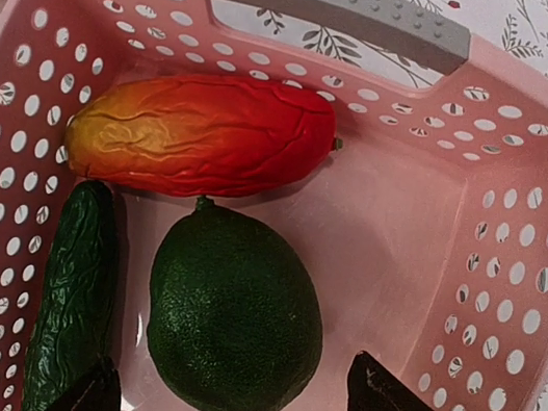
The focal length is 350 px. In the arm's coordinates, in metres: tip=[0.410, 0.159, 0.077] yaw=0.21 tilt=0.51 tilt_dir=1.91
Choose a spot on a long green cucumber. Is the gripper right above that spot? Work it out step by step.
Long green cucumber: at (71, 339)
Spot straight below the gripper: (234, 365)
Gap right in the image: about -0.069 m
Gap up in the image: about -0.005 m (measured in the arm's xy plane; from this camera angle, the point appears above the landing spot)
Image right, in the arm's axes = (cos(yaw), sin(yaw)) = (cos(0.21), sin(0.21)) = (0.978, 0.208)
Image up, in the arm's axes = (-sin(yaw), cos(yaw)) = (-0.208, 0.978)
Move = gap right * image right + gap up * image up = -0.069 * (0.978, 0.208) + (-0.005) * (-0.208, 0.978) = (-0.066, -0.019) m
New position = tip + move = (0.410, 0.159) + (-0.066, -0.019) = (0.344, 0.140) m
Length of the move = sqrt((-0.066)^2 + (-0.019)^2) = 0.069 m
Lined up (within 0.02 m)? 0.069 >= 0.02, so no
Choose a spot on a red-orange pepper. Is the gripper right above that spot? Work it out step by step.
Red-orange pepper: at (198, 134)
Spot straight below the gripper: (234, 365)
Gap right in the image: about -0.011 m
Gap up in the image: about 0.074 m
Image right, in the arm's axes = (cos(yaw), sin(yaw)) = (cos(0.21), sin(0.21)) = (0.978, 0.208)
Image up, in the arm's axes = (-sin(yaw), cos(yaw)) = (-0.208, 0.978)
Move = gap right * image right + gap up * image up = -0.011 * (0.978, 0.208) + 0.074 * (-0.208, 0.978) = (-0.026, 0.070) m
New position = tip + move = (0.410, 0.159) + (-0.026, 0.070) = (0.384, 0.229) m
Length of the move = sqrt((-0.026)^2 + 0.070^2) = 0.075 m
Lined up (within 0.02 m)? 0.075 >= 0.02, so no
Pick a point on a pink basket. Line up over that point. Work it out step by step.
Pink basket: at (424, 231)
Spot straight below the gripper: (234, 365)
Gap right in the image: about 0.090 m
Gap up in the image: about 0.034 m
Image right, in the arm's axes = (cos(yaw), sin(yaw)) = (cos(0.21), sin(0.21)) = (0.978, 0.208)
Image up, in the arm's axes = (-sin(yaw), cos(yaw)) = (-0.208, 0.978)
Move = gap right * image right + gap up * image up = 0.090 * (0.978, 0.208) + 0.034 * (-0.208, 0.978) = (0.081, 0.052) m
New position = tip + move = (0.410, 0.159) + (0.081, 0.052) = (0.491, 0.211) m
Length of the move = sqrt(0.081^2 + 0.052^2) = 0.096 m
Lined up to begin with (within 0.02 m)? 0.096 >= 0.02, so no
